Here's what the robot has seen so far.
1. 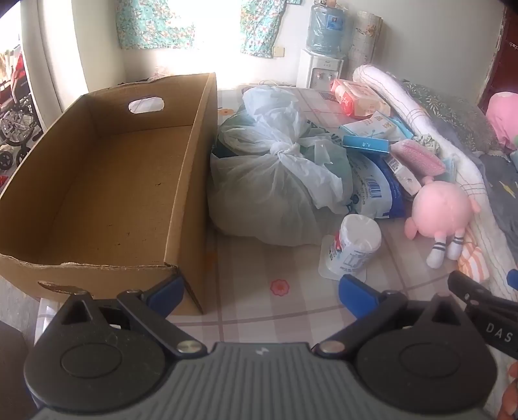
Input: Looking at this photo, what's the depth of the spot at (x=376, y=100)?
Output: 0.491 m
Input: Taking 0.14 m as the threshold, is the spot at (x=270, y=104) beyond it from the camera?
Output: yes
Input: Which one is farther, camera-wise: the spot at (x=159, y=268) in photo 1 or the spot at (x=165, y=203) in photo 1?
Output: the spot at (x=165, y=203) in photo 1
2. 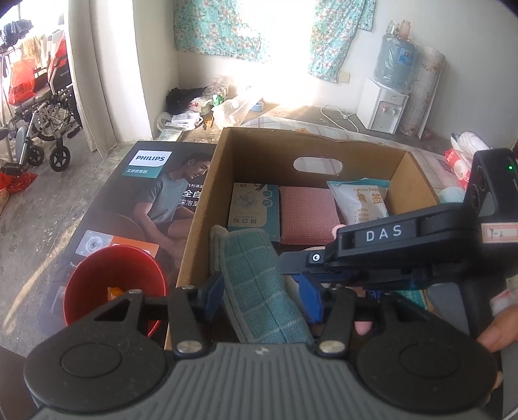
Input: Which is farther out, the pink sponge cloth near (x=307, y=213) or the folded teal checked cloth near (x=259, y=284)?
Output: the pink sponge cloth
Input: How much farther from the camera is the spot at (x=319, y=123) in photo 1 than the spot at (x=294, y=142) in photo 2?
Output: 0.146 m
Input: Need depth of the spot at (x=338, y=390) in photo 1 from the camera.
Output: 0.044 m
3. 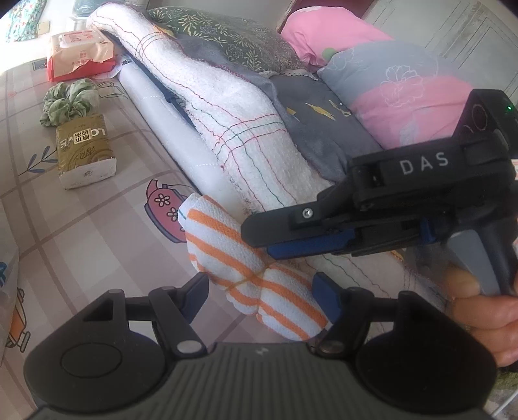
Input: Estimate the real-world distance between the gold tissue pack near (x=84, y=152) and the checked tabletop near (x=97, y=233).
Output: 0.072 m
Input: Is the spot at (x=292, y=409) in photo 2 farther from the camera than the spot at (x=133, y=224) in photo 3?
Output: no
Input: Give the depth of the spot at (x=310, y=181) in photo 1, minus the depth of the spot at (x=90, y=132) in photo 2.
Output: -0.860 m
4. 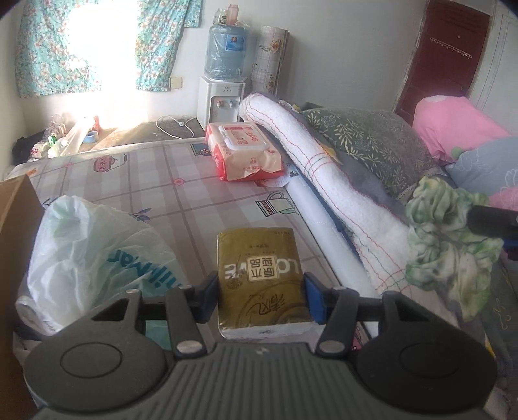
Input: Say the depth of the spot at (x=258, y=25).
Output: 1.299 m
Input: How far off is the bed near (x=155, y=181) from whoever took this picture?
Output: 0.404 m
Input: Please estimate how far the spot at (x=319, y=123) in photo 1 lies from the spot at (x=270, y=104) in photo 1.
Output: 0.246 m
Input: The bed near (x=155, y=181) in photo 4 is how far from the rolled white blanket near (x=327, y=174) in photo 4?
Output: 0.296 m
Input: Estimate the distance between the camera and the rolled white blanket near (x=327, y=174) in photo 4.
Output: 0.367 m
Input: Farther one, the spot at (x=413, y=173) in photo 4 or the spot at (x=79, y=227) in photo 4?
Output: the spot at (x=413, y=173) in photo 4
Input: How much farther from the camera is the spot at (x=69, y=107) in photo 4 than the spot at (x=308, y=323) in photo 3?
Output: 1.022 m
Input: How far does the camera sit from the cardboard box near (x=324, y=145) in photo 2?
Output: 0.345 m
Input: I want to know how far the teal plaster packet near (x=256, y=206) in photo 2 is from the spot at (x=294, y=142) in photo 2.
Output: 0.111 m
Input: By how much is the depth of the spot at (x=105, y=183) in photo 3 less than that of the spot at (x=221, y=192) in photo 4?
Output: 0.223 m
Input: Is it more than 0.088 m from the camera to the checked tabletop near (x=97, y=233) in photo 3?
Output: yes
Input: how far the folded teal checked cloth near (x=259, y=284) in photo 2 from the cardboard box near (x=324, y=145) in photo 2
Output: 0.230 m
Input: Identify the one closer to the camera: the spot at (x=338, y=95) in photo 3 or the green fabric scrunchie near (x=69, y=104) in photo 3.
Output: the green fabric scrunchie near (x=69, y=104) in photo 3
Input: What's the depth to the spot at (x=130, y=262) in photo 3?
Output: 0.163 m
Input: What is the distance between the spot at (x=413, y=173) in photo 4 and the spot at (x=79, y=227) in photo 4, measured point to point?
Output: 0.622 m
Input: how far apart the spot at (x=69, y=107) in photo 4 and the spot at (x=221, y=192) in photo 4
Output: 1.689 m
